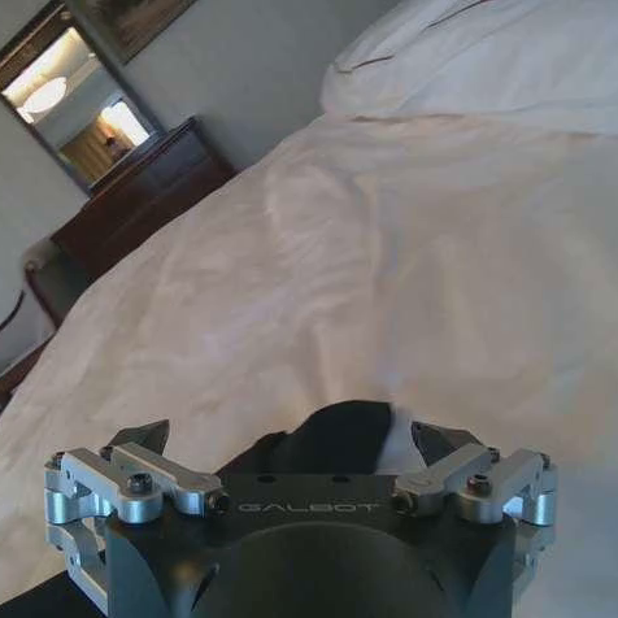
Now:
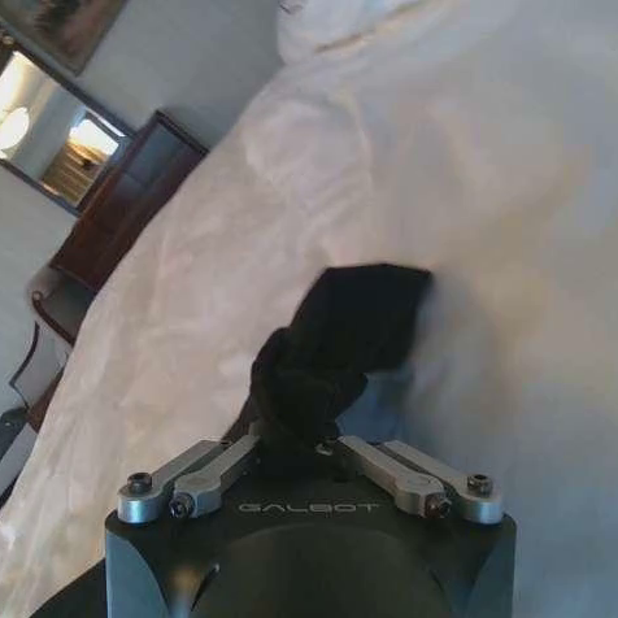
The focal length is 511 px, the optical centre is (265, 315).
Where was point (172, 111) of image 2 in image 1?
[205, 120]
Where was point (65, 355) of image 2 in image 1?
[45, 334]
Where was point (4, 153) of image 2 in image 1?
[32, 117]
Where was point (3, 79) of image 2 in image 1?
[51, 49]
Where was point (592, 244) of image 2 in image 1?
[531, 437]
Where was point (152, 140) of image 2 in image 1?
[180, 145]
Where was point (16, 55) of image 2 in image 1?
[70, 30]
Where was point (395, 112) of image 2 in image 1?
[408, 224]
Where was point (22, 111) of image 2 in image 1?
[61, 80]
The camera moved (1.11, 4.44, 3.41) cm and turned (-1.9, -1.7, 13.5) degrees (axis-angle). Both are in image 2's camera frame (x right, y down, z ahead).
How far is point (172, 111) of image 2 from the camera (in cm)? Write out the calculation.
Same point in image 1: (205, 120)
Lens distortion: small
Corrected for the turn = (205, 120) rotated by (1.9, 1.7, -13.5) degrees = (173, 119)
Disparity in y = 119 - 111 = 8 px, too small to triangulate
Depth by eye ≈ 332.2 cm
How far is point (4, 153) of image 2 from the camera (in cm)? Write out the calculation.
Same point in image 1: (32, 117)
Lens distortion: small
Corrected for the turn = (32, 117) rotated by (1.9, 1.7, -13.5) degrees = (6, 159)
Disparity in y = 159 - 153 = 6 px, too small to triangulate
Depth by eye ≈ 326.3 cm
